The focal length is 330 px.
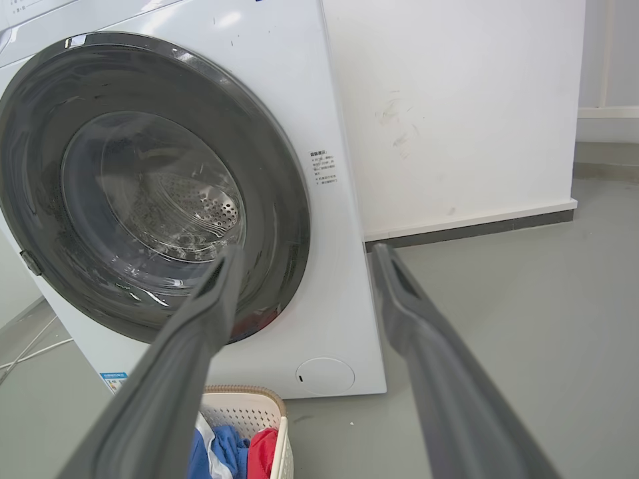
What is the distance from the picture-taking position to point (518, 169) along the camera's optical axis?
1.024 meters

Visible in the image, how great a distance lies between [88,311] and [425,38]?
100.0cm

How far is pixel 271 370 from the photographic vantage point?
2.092 ft

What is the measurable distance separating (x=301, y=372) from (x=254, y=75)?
520 millimetres

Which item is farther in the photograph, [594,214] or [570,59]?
[594,214]

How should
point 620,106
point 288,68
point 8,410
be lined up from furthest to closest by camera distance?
1. point 620,106
2. point 8,410
3. point 288,68

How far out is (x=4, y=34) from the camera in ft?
1.266

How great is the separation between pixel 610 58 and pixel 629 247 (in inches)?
32.57

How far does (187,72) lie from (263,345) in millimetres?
461

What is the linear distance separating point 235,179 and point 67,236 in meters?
0.318

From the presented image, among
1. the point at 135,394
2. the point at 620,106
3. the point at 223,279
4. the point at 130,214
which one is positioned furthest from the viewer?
the point at 620,106

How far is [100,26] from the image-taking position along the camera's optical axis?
1.238 feet

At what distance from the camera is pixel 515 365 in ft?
2.234

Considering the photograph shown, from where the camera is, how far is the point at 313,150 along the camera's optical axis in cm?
43.1

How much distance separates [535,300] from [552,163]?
0.455 m

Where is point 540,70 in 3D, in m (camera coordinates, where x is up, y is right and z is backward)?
(0.456, 0.592, -0.892)

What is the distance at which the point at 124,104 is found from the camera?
0.403m

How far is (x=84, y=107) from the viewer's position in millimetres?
409

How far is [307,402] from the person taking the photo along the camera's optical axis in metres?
0.700

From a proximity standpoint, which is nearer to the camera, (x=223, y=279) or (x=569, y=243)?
(x=223, y=279)

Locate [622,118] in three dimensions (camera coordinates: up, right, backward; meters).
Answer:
(0.490, 1.221, -1.336)

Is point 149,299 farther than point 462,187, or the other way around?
point 462,187

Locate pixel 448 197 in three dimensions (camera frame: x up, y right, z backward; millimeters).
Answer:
(137, 412, -1077)
